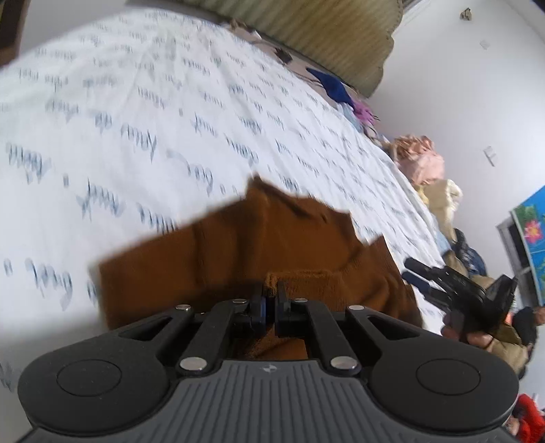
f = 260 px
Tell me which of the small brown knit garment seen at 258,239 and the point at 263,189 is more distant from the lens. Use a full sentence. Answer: Out of the small brown knit garment seen at 258,239 and the point at 263,189, the one further from the camera is the point at 263,189.
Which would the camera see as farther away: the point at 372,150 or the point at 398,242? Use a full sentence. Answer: In this photo, of the point at 372,150 and the point at 398,242, the more distant one is the point at 372,150.
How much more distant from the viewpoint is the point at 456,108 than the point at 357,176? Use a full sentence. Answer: Behind the point at 357,176, at a greater camera distance, sits the point at 456,108, by 1.126 metres.
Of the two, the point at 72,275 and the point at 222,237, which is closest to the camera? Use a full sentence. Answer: Between the point at 222,237 and the point at 72,275, the nearer to the camera turns out to be the point at 72,275.
